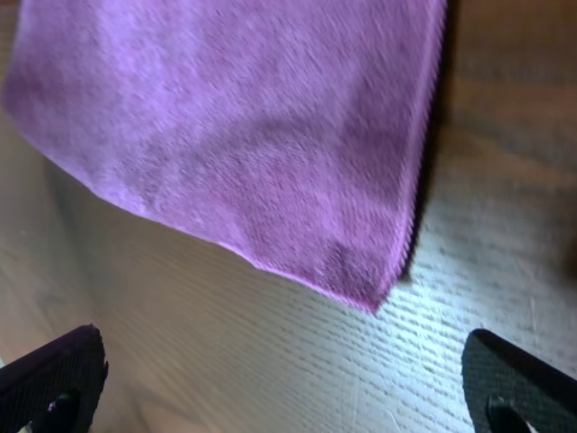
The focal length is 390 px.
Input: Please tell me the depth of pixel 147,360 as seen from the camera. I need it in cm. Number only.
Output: 27.9
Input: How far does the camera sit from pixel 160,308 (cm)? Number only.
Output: 25.1
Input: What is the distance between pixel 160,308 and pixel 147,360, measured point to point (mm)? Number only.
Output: 56
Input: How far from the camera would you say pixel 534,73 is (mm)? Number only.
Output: 100
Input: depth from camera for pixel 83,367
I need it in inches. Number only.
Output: 3.3
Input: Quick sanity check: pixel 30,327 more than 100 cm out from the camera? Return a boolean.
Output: False
